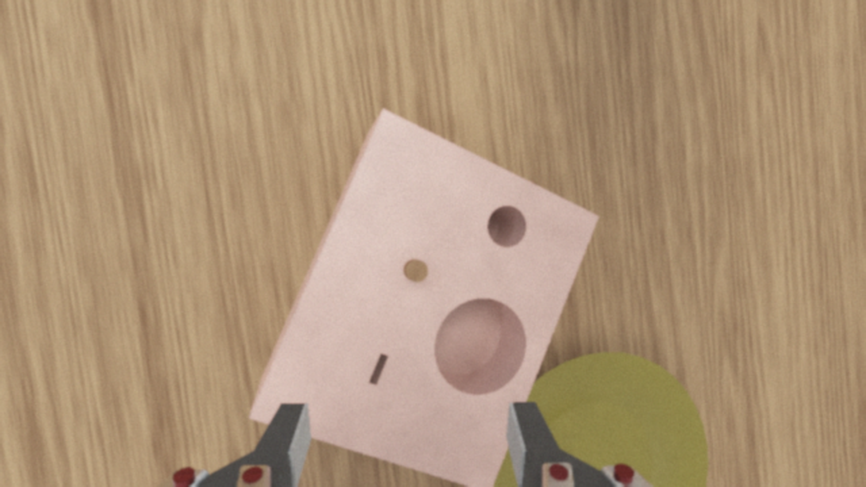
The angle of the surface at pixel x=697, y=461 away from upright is 78 degrees.
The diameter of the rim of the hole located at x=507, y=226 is 0.021m.
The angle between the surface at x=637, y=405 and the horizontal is 26 degrees.
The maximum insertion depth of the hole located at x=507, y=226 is 0.036m.
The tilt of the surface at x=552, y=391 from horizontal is 13 degrees.
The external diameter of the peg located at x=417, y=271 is 0.010m.
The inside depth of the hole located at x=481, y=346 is 0.033m.
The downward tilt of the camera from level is 76 degrees.
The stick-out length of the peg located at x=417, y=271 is 0.008m.
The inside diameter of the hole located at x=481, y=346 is 0.047m.
